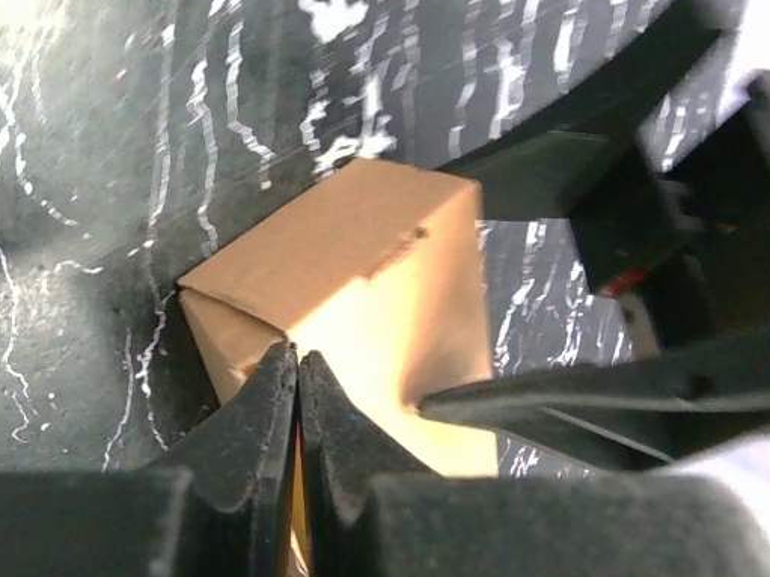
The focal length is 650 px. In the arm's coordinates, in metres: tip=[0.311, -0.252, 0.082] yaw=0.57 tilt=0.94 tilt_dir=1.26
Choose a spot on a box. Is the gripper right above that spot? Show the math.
Box: pixel (347, 277)
Where the gripper would land: (134, 291)
Gap right in the image ≈ 0.038 m
Gap up in the image ≈ 0.006 m
Image right, in the arm's axes = (cos(yaw), sin(yaw)) = (cos(0.57), sin(0.57)) = (0.842, 0.540)
Image up, in the arm's axes = (-sin(yaw), cos(yaw)) = (-0.540, 0.842)
Move = gap right × image right + gap up × image up = 0.038 × (0.842, 0.540) + 0.006 × (-0.540, 0.842) = (0.029, 0.026) m
Target = tip + move = (0.311, -0.252) + (0.029, 0.026) = (0.340, -0.226) m
Length of the move = √(0.029² + 0.026²) = 0.039 m
Lined up (within 0.02 m)? 0.039 ≥ 0.02, so no
